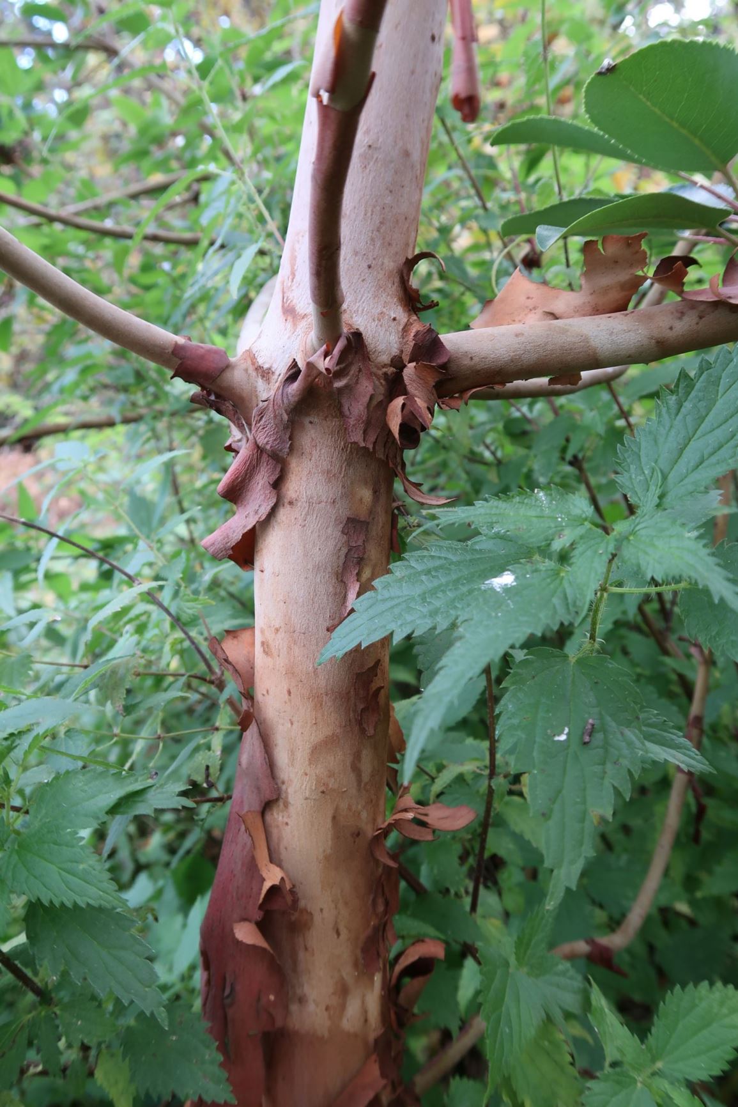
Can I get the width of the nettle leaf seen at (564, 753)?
2.4 inches
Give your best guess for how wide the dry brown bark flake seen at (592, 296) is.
1.3 inches
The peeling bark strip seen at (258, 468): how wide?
1.0 inches
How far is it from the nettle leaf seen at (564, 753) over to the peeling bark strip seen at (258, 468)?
6.7 inches
